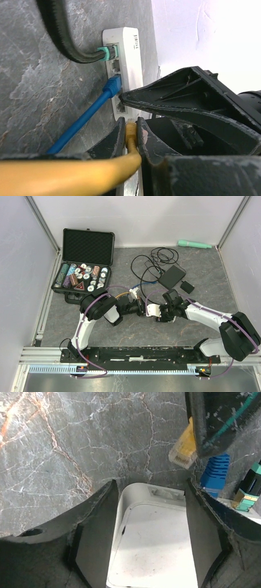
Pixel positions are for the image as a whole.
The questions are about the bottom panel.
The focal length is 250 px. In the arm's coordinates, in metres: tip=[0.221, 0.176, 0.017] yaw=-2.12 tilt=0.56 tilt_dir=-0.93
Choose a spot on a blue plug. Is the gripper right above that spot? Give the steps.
Blue plug: at (214, 473)
Where the gripper would land: (150, 485)
Gap right in the picture ~ 0.037 m
Gap up in the picture ~ 0.009 m
Picture right, in the arm's axes = (cos(yaw), sin(yaw)) = (cos(-2.12), sin(-2.12)) = (-0.522, -0.853)
Picture up, in the arm's axes = (-sin(yaw), cos(yaw)) = (0.853, -0.522)
Move = gap right * picture right + gap up * picture up = 0.037 * (-0.522, -0.853) + 0.009 * (0.853, -0.522) = (-0.012, -0.036) m
New position = tip + move = (0.221, 0.176) + (-0.012, -0.036) = (0.209, 0.140) m
Distance to move = sqrt((-0.012)**2 + (-0.036)**2) = 0.038 m
Lined up (within 0.02 m)? 0.038 >= 0.02, so no
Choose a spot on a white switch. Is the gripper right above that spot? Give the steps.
White switch: at (152, 542)
Where the gripper would land: (150, 485)
Gap right in the picture ~ -0.003 m
Gap up in the picture ~ -0.032 m
Picture right, in the arm's axes = (cos(yaw), sin(yaw)) = (cos(-2.12), sin(-2.12)) = (-0.522, -0.853)
Picture up, in the arm's axes = (-sin(yaw), cos(yaw)) = (0.853, -0.522)
Move = gap right * picture right + gap up * picture up = -0.003 * (-0.522, -0.853) + (-0.032) * (0.853, -0.522) = (-0.026, 0.019) m
New position = tip + move = (0.221, 0.176) + (-0.026, 0.019) = (0.195, 0.195) m
Distance to move = sqrt((-0.026)**2 + 0.019**2) = 0.032 m
Lined up (within 0.02 m)? 0.032 >= 0.02, so no
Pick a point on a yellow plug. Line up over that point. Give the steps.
Yellow plug: at (183, 448)
Where the gripper would land: (150, 485)
Gap right in the picture ~ 0.011 m
Gap up in the picture ~ 0.030 m
Picture right, in the arm's axes = (cos(yaw), sin(yaw)) = (cos(-2.12), sin(-2.12)) = (-0.522, -0.853)
Picture up, in the arm's axes = (-sin(yaw), cos(yaw)) = (0.853, -0.522)
Move = gap right * picture right + gap up * picture up = 0.011 * (-0.522, -0.853) + 0.030 * (0.853, -0.522) = (0.020, -0.025) m
New position = tip + move = (0.221, 0.176) + (0.020, -0.025) = (0.241, 0.151) m
Distance to move = sqrt(0.020**2 + (-0.025)**2) = 0.032 m
Lined up already (within 0.02 m)? 0.032 >= 0.02, so no
